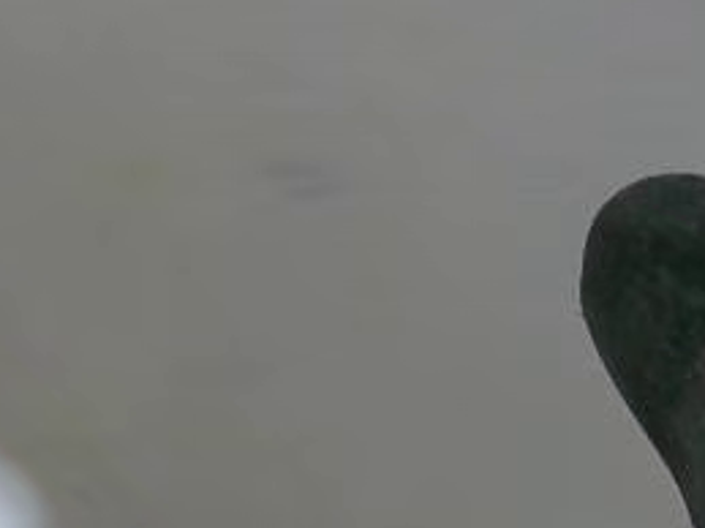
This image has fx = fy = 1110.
Input: Let me check the distance from the point at (553, 42) to the point at (298, 110). In cm, please. Number only.
Output: 9.2
Input: The point at (298, 110) — depth, in cm? Number only.
Output: 39.2
Input: Checking: how far is the point at (355, 140) from my camera right now, in cm? Number only.
Output: 38.9
Input: For this image, determine the depth of the point at (276, 99). In cm, please. Number only.
Output: 39.2
Input: Estimate how far from the lens the point at (251, 6) is. In cm, please. Number only.
Output: 37.8
Input: depth of the point at (553, 42)
In cm, please. Number only.
Output: 35.0
Input: How far does the camera sit from the point at (265, 134), in cm? Number only.
Output: 40.1
